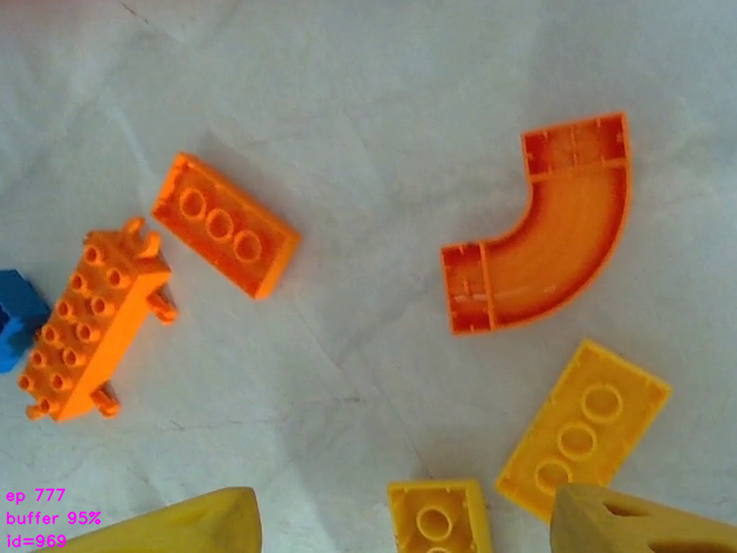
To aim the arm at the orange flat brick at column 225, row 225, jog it three inches left and zero inches up.
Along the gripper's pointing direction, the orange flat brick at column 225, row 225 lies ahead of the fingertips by six inches.
